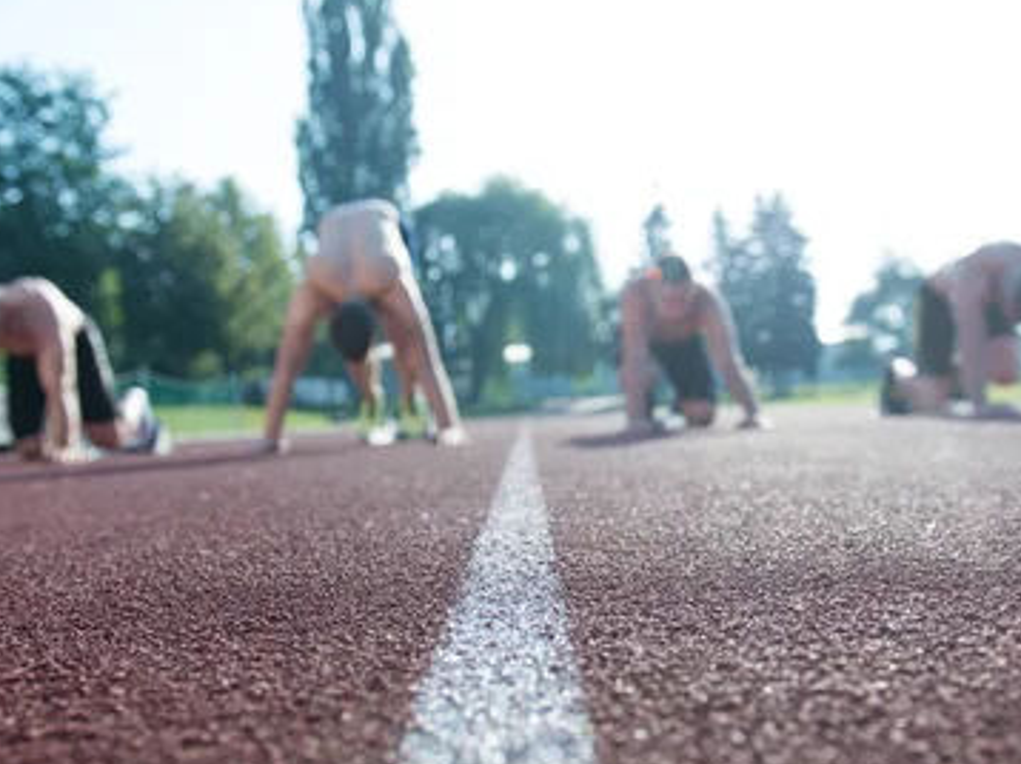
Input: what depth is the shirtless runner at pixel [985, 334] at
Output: 4.84 metres
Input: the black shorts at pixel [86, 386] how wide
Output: 0.45 metres
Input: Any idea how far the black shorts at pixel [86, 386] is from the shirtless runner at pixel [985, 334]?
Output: 3.78 metres
